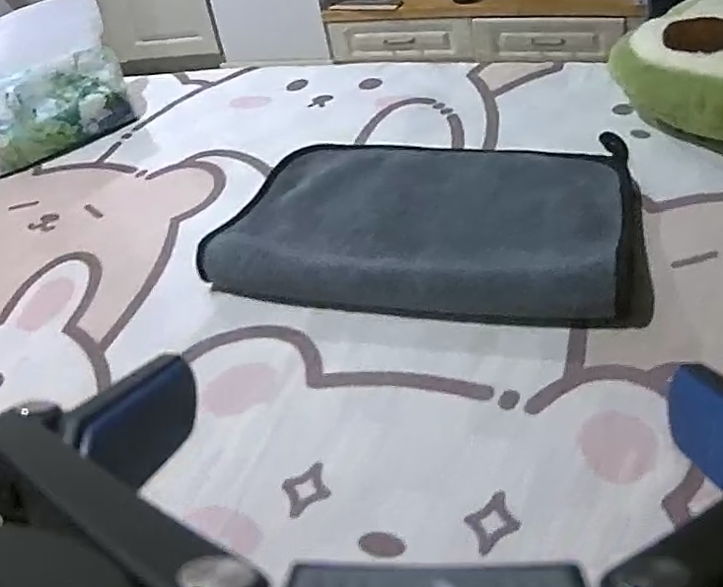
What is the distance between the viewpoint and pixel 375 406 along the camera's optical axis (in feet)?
1.420

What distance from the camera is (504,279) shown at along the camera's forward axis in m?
0.457

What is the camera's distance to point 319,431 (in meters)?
0.427

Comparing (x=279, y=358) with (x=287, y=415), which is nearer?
(x=287, y=415)

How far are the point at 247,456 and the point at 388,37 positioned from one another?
2130 millimetres

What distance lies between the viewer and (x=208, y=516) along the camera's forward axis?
39.4 cm

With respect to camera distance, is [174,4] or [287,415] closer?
[287,415]

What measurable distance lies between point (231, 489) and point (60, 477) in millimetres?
342

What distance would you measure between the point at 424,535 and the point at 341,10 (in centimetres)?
225.1

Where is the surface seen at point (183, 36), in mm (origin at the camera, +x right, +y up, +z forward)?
(-691, 956, 2614)

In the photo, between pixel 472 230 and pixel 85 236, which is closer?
pixel 472 230

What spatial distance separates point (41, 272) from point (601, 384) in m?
0.465

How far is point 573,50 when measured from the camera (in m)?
2.134

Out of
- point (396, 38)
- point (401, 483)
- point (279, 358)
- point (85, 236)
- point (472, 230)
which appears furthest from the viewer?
point (396, 38)

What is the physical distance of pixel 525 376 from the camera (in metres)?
0.426

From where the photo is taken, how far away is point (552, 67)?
27.64 inches

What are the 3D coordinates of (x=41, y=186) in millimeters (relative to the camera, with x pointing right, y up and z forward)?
(-341, 103, 722)

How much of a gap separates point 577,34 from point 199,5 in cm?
135.8

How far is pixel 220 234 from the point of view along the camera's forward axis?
21.18 inches

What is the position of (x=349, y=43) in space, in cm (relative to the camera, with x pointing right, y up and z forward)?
(-4.9, 84.2, 239.3)

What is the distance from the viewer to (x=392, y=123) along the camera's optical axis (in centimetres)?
67.3

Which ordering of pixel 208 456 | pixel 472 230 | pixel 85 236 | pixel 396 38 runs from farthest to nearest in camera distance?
pixel 396 38, pixel 85 236, pixel 472 230, pixel 208 456

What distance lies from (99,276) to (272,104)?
282 mm
